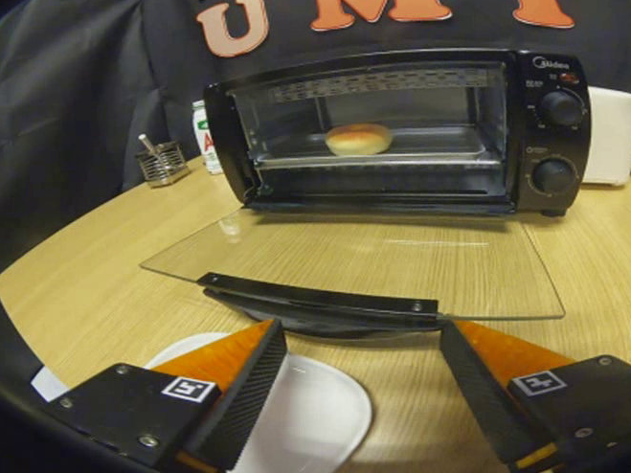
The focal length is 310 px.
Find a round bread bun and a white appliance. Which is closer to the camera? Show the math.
Round bread bun: pixel (359, 139), depth ≈ 29.9 cm
White appliance: pixel (610, 135), depth ≈ 27.0 cm
Compare the depths: 27.0 < 29.9
Closer: white appliance
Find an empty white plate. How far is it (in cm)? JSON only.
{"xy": [304, 426], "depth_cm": 11.6}
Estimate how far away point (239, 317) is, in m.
0.204
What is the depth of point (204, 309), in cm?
21.2
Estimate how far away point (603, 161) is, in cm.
29.1
